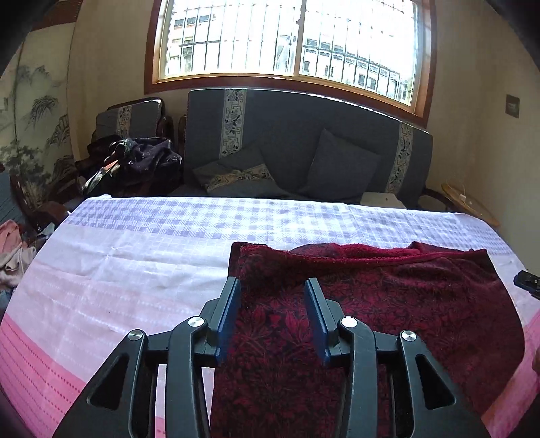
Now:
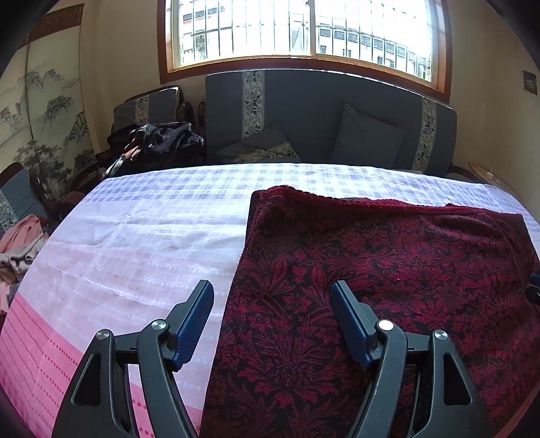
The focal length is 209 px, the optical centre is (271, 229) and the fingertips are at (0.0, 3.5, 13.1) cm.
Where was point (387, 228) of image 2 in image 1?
[350, 281]
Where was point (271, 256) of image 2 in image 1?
[252, 307]
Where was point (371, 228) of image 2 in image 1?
[335, 281]
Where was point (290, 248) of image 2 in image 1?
[266, 300]
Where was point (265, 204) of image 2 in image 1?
[246, 261]
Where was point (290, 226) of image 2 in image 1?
[267, 281]
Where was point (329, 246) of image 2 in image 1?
[299, 297]
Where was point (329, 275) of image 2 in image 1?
[300, 319]
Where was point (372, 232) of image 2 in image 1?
[336, 285]
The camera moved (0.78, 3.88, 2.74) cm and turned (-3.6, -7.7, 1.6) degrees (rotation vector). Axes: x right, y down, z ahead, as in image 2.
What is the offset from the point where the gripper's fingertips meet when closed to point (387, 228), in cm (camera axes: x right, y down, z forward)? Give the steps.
Match in image 1: (350, 281)
Lens distortion: too large to triangulate
Depth by eye ≈ 15.2 cm
Right of the camera ≈ 9.5 cm
Down from the camera ≈ 0.0 cm
Offset = (right, down, depth) - fingertips = (9.5, 0.0, 15.2) - (0.0, 3.5, 13.1) = (9.5, -3.5, 2.1) cm
Between the fingers? no
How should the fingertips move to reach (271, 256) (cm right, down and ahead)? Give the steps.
Match in image 1: (252, 307)
Lens distortion: too large to triangulate
Depth by eye ≈ 13.9 cm
Right of the camera = (x - centre x) × depth / focal length = (271 - 271) × 13.9 / 209 = 0.0 cm
Down from the camera = (y - centre y) × depth / focal length = (256 - 229) × 13.9 / 209 = 1.8 cm
Offset = (right, down, depth) - fingertips = (0.0, 1.8, 13.9) - (0.0, 3.5, 13.1) = (0.0, -1.7, 0.8) cm
Between the fingers? maybe
